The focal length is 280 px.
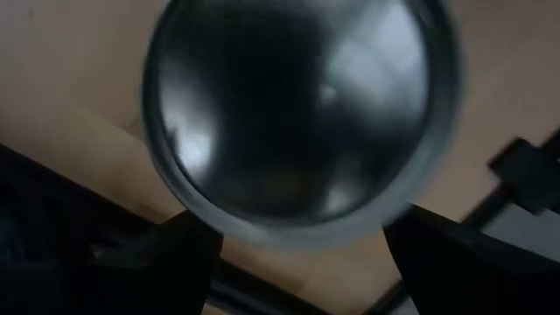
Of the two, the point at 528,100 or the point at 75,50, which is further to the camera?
the point at 528,100

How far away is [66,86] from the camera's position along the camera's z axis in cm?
13.8

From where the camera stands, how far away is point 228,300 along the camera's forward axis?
17.7cm

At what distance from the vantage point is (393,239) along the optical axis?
0.320ft

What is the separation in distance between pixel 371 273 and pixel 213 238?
15.0cm

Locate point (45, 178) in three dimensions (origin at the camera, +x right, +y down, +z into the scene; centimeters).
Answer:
(-12.2, 1.0, 14.5)

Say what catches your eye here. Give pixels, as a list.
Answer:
- can [301,114]

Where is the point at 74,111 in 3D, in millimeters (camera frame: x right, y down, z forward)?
(-105, -25, 142)

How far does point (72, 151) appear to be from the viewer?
149 mm

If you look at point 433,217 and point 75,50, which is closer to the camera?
point 433,217

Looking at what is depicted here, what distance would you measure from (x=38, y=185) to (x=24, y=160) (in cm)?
1.8

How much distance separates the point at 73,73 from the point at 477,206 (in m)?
0.250

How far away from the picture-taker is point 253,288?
0.183m

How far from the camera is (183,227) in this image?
0.074 meters

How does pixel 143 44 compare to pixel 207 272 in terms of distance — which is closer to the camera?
pixel 207 272

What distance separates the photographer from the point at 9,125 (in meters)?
0.142

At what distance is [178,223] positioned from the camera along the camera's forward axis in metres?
0.076

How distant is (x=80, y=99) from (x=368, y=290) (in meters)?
0.217
